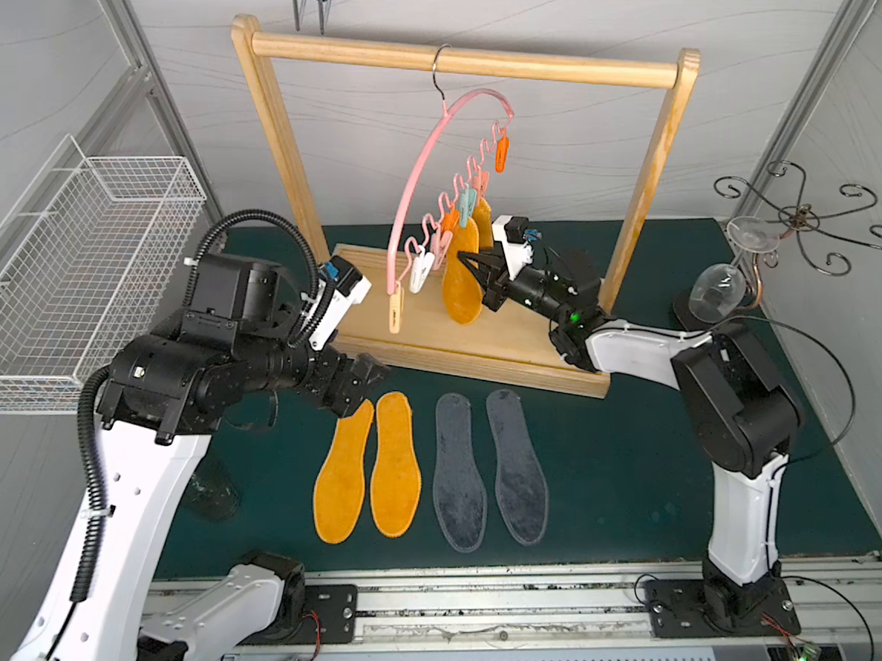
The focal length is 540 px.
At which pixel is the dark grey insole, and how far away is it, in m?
(523, 493), 0.856 m
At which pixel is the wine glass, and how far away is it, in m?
(719, 291), 0.875 m
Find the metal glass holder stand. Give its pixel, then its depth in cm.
(743, 201), 120.2 cm
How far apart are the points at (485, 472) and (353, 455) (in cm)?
21.9
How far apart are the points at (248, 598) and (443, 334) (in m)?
0.543
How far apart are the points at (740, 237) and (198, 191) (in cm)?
78.9
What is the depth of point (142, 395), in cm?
39.9
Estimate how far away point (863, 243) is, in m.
0.761
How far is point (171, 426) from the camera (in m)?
0.388
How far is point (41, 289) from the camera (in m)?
0.690
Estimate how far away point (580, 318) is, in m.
0.777
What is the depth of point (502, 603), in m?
0.766
